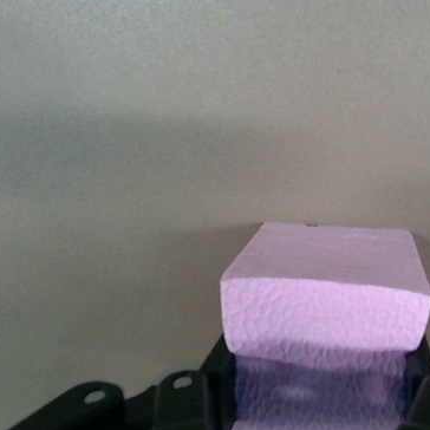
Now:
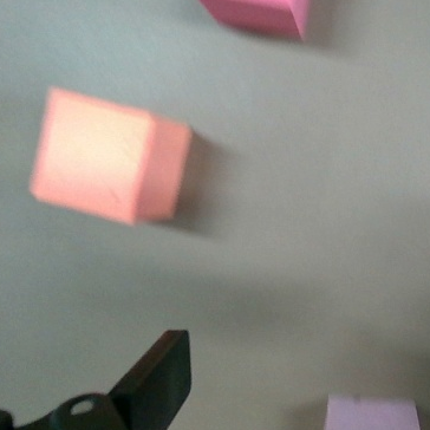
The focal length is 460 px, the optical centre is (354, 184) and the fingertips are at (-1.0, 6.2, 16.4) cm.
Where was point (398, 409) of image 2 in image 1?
[383, 237]
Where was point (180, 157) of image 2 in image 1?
out of view
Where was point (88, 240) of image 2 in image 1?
out of view
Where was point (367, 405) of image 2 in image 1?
[330, 231]
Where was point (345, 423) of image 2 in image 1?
[283, 246]
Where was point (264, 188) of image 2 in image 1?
out of view
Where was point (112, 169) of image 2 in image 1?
out of view
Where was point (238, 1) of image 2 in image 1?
out of view
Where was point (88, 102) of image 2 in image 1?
out of view
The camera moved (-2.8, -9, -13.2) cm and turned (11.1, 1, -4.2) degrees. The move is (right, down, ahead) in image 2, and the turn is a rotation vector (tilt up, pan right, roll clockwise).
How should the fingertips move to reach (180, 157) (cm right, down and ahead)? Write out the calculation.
Same point in image 1: out of view, so can't triangulate
Depth ≈ 30.6 cm
Right of the camera = (x - centre x) · depth / focal length = (180 - 354) · 30.6 / 460 = -11.6 cm
Down from the camera = (y - centre y) · depth / focal length = (157 - 184) · 30.6 / 460 = -1.8 cm
Offset = (right, down, depth) - fingertips = (-11.6, -1.8, 30.6) - (-1.0, 6.2, 16.4) = (-10.6, -8.0, 14.2) cm
Between the fingers? no
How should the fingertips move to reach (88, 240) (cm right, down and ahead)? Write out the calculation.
Same point in image 1: out of view, so can't triangulate
Depth ≈ 31.5 cm
Right of the camera ≈ -18.5 cm
Down from the camera ≈ 3.9 cm
Offset = (right, down, depth) - fingertips = (-18.5, 3.9, 31.5) - (-1.0, 6.2, 16.4) = (-17.5, -2.3, 15.1) cm
Between the fingers? no
